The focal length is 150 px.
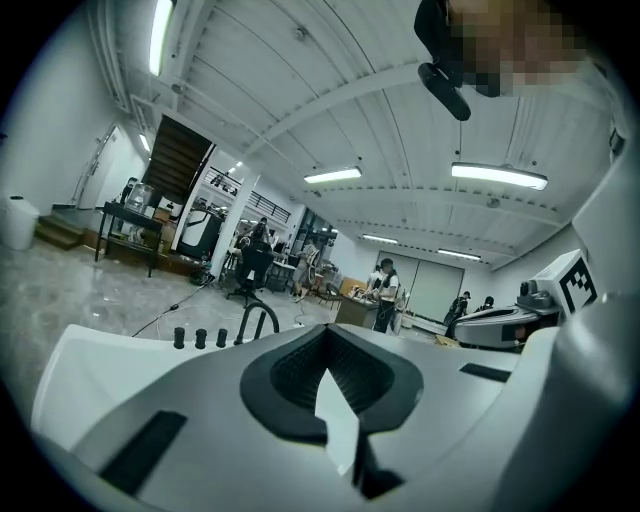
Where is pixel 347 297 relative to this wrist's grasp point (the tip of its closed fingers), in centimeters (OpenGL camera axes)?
(39.9, -68.8, -225.8)

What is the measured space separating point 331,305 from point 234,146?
470.7 centimetres

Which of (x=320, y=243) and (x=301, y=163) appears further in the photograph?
(x=320, y=243)

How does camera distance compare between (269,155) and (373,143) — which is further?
(269,155)

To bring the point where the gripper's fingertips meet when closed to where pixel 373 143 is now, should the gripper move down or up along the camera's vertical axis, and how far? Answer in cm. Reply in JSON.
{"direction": "up", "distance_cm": 153.2}

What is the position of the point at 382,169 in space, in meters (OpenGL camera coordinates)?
(0.975, 1.334, -2.191)

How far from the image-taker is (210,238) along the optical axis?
2808 millimetres

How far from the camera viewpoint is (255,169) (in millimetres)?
2900

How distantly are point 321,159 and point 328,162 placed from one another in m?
0.137

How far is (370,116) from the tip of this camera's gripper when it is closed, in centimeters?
213.0

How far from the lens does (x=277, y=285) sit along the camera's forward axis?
154.86 inches

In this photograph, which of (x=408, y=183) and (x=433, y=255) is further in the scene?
(x=433, y=255)

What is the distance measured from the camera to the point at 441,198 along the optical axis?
2.067m

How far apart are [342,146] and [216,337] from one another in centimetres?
294.2

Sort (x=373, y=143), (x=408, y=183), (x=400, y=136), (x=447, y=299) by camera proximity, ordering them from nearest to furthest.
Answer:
(x=400, y=136) → (x=373, y=143) → (x=408, y=183) → (x=447, y=299)

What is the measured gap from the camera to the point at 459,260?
152.41 inches

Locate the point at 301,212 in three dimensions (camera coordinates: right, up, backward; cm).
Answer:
(-77.7, 146.9, -554.8)

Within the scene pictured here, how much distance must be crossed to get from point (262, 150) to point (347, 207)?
99.57 inches

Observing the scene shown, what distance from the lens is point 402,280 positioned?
4.608 metres

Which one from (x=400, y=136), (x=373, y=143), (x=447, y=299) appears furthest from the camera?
(x=447, y=299)

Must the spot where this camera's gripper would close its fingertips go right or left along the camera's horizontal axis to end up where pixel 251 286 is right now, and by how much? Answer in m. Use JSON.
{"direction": "left", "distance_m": 1.165}

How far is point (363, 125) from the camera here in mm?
1528

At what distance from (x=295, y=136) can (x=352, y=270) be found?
418.2 cm

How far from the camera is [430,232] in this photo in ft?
11.774

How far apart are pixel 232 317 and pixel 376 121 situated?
3075 millimetres

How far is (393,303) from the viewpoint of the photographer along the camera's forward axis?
2054 mm

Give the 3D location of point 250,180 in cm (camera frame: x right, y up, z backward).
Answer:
(-152.7, 151.7, -288.4)
